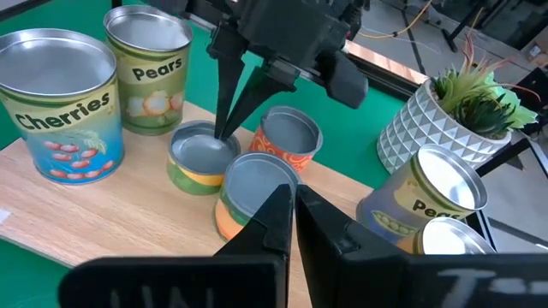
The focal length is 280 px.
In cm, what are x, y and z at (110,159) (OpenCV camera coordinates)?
(-13.4, 0.6, 23.0)

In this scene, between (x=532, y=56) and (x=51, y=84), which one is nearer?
(x=51, y=84)

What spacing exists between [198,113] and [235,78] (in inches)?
4.77

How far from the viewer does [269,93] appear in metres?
0.221

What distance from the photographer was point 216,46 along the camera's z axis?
0.199 m

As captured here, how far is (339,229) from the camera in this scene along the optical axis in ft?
0.227

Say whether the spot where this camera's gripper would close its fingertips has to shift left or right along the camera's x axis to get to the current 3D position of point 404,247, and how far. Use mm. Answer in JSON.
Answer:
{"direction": "right", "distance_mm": 82}

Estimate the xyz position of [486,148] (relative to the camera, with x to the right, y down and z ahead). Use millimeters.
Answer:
(269, -4, 345)

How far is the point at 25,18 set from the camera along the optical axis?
0.385 metres

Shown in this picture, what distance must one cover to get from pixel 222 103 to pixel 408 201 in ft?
0.580

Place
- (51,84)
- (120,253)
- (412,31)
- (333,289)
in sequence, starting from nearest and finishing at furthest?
(333,289), (51,84), (120,253), (412,31)

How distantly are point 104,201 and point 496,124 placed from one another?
423mm

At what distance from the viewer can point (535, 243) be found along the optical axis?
1.778 metres

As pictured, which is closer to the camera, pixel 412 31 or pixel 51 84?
pixel 51 84

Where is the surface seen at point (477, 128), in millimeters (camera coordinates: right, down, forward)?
(253, -29, 340)

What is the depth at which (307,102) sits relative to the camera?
0.479m

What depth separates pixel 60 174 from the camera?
213mm

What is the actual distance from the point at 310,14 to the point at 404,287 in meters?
0.141

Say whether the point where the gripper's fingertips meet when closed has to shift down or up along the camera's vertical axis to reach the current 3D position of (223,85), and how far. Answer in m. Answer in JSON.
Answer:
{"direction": "up", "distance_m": 0.070}

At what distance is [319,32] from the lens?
15.0 centimetres

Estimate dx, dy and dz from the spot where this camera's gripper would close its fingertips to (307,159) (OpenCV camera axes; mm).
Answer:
(22, -12, 146)

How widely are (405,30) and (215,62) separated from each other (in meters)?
3.768

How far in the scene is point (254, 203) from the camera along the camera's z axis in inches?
8.30

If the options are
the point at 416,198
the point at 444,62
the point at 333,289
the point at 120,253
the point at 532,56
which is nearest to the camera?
the point at 333,289

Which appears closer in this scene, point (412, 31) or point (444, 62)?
point (444, 62)

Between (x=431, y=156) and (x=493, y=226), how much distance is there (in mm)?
2031

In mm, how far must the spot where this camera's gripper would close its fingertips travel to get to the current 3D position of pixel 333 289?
48
